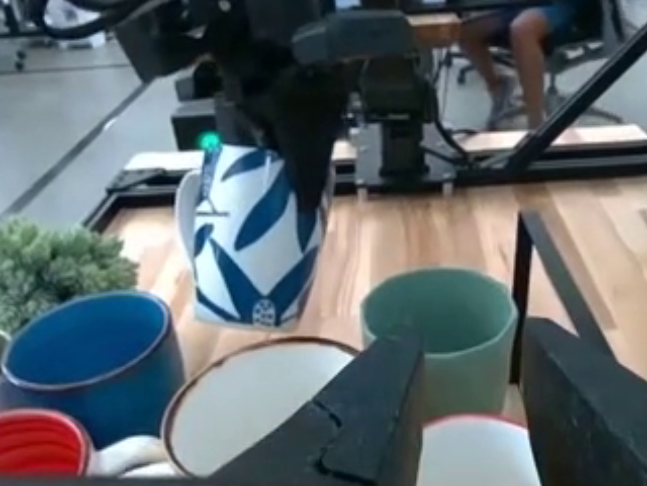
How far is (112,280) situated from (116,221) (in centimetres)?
34.7

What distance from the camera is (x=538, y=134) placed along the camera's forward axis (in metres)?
0.793

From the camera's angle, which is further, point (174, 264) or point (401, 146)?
point (401, 146)

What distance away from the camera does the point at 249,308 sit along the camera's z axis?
1.317 ft

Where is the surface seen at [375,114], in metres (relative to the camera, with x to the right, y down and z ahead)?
(0.065, -0.156, 0.794)

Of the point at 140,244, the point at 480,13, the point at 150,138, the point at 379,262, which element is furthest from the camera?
the point at 150,138

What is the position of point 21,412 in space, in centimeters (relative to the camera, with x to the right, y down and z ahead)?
(-13.7, 7.7, 32.4)

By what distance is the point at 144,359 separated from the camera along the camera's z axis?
355 mm

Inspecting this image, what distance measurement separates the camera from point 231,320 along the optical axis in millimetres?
406

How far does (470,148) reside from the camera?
2.916ft

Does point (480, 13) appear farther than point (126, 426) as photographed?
Yes

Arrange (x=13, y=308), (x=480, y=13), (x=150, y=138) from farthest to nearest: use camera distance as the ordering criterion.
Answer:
(x=150, y=138), (x=480, y=13), (x=13, y=308)

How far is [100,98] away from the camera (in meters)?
4.510

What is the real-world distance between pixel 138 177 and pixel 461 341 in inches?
24.99

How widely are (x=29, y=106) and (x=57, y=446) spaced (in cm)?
458.7

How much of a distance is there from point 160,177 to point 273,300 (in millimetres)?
565

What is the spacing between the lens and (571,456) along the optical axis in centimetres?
7.9

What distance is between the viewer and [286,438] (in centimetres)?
6.8

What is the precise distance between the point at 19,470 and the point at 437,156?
626 mm

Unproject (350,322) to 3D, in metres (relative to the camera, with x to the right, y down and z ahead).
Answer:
(0.027, 0.073, 0.607)

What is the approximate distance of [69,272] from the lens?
0.500m

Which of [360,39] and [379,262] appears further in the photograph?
[379,262]

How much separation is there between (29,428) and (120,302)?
0.102m
